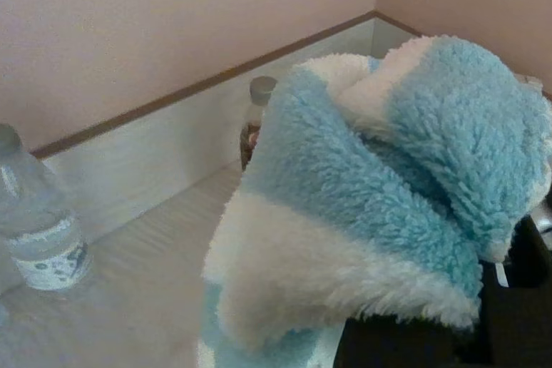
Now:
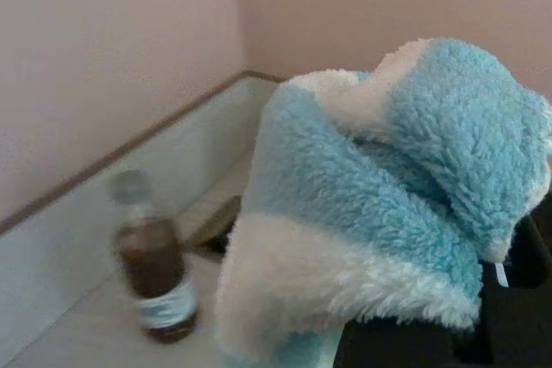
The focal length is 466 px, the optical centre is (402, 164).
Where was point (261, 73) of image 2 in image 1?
[385, 15]
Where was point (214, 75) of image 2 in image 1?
[347, 10]
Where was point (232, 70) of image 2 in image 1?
[363, 9]
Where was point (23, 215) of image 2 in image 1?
[176, 97]
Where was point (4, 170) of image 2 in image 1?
[170, 56]
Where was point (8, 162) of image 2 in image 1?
[174, 50]
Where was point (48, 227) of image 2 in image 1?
[192, 112]
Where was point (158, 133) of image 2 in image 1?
[290, 52]
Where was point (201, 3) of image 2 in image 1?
out of view
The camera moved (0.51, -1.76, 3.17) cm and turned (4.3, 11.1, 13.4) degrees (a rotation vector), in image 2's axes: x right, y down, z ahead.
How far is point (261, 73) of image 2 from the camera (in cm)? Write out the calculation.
In image 1: (385, 15)
Lens distortion: small
Corrected for the turn = (385, 15) rotated by (-4.3, -11.1, -13.4) degrees = (264, 67)
Disparity in y = 67 − 73 = -6 px, too small to triangulate
Estimated depth ≈ 83.3 cm
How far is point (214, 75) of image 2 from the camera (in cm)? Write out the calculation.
In image 1: (347, 10)
Lens distortion: small
Corrected for the turn = (347, 10) rotated by (-4.3, -11.1, -13.4) degrees = (223, 69)
Disparity in x = 223 − 214 = 9 px, too small to triangulate
Estimated depth ≈ 77.9 cm
